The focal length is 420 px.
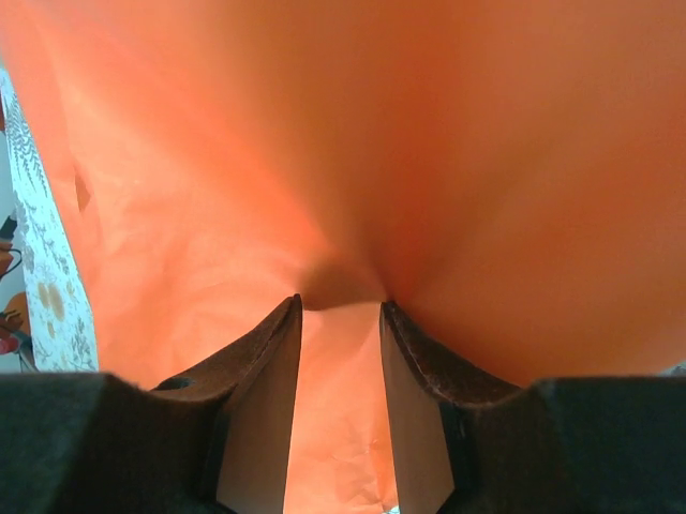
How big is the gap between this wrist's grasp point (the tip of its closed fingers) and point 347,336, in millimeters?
16

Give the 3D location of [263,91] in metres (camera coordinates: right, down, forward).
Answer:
(-0.029, -0.058, 0.148)

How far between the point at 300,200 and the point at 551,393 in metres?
0.13

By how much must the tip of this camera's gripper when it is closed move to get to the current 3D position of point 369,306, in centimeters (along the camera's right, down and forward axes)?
(1.0, -0.1, 0.4)

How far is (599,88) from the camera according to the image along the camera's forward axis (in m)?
0.10

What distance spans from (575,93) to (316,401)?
0.14m

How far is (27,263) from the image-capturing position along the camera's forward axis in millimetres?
460

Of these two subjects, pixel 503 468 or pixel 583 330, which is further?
pixel 583 330

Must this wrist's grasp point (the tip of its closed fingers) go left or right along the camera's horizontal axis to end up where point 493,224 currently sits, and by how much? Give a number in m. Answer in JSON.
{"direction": "right", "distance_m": 0.044}

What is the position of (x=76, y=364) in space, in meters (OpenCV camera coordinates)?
(-0.265, 0.108, 0.412)

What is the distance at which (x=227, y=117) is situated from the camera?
16.0 cm

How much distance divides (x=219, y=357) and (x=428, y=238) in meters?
0.07

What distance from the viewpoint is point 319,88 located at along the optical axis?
0.14m

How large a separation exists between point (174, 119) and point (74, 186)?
0.07 meters

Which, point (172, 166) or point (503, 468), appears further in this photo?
point (172, 166)

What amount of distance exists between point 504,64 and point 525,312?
6.8cm

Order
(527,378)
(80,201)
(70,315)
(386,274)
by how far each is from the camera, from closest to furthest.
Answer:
(527,378)
(386,274)
(80,201)
(70,315)

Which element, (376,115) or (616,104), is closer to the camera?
(616,104)

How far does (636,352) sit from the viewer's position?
110 millimetres

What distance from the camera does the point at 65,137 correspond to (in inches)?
7.76

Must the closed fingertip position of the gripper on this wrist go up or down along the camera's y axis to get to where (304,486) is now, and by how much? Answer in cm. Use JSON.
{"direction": "down", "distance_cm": 8.4}

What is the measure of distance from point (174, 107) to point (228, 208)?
0.152 ft

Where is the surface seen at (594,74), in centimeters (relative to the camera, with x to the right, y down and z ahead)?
(5.7, -4.2, 9.6)

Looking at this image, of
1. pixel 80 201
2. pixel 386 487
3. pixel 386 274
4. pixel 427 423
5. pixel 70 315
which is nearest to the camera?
pixel 427 423

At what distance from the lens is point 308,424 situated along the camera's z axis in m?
0.18

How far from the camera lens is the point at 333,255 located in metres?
0.15

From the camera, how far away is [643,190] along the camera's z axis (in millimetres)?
99
